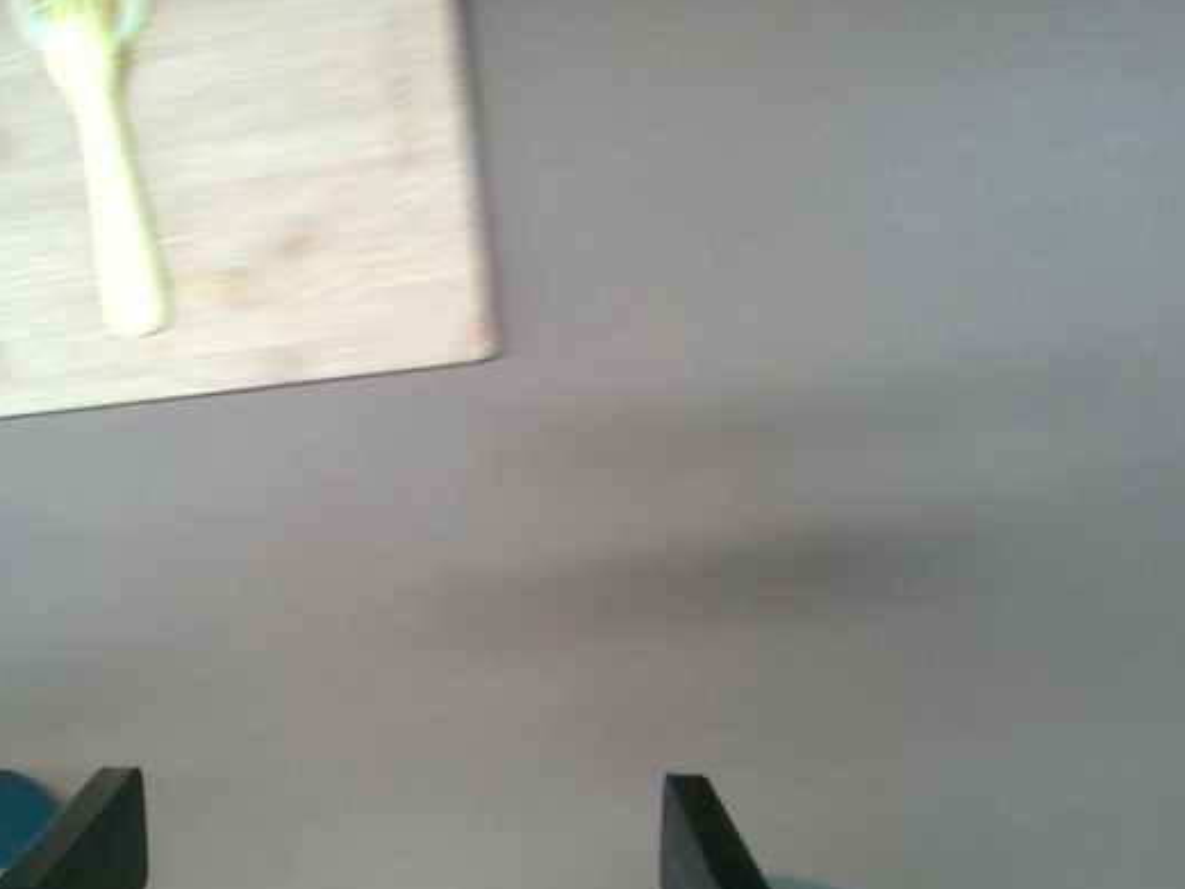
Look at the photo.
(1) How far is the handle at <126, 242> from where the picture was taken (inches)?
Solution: Looks like 15.9 inches.
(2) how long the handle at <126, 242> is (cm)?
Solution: I make the handle at <126, 242> about 10.8 centimetres.
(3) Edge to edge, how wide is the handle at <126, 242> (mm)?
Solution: Something like 27 millimetres.
